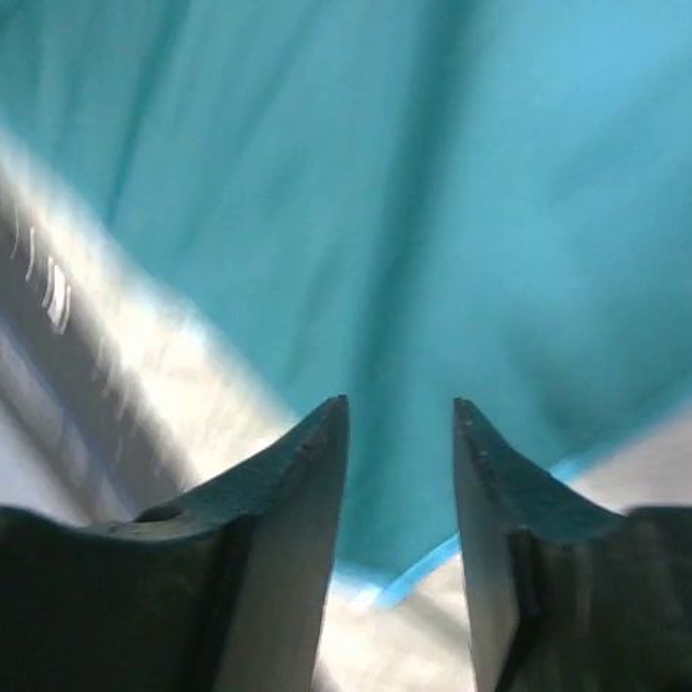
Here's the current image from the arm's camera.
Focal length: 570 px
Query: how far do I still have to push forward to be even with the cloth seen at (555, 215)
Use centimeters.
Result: 6.8 centimeters ahead.
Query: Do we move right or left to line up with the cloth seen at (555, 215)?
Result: Right, I think.
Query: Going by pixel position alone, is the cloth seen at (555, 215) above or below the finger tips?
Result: The cloth seen at (555, 215) appears above the finger tips in the image.
